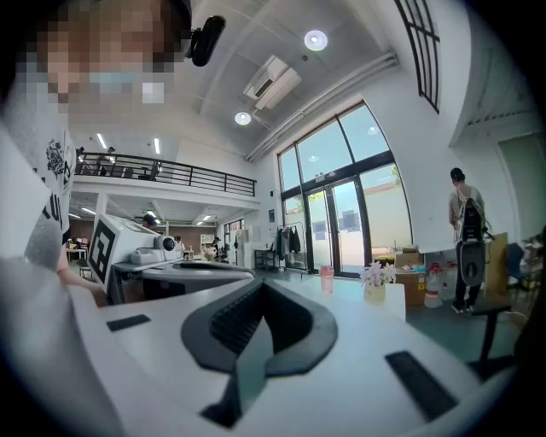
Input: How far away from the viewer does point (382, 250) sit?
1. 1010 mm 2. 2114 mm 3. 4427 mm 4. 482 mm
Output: 2.
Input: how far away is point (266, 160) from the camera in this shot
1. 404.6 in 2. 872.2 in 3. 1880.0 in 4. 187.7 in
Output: 4.
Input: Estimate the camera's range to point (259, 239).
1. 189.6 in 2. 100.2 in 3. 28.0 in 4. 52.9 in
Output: 1.
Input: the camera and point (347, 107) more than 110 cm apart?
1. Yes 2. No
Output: 1.
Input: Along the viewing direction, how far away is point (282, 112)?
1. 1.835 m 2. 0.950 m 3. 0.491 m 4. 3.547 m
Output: 4.
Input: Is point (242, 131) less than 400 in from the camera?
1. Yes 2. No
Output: 1.
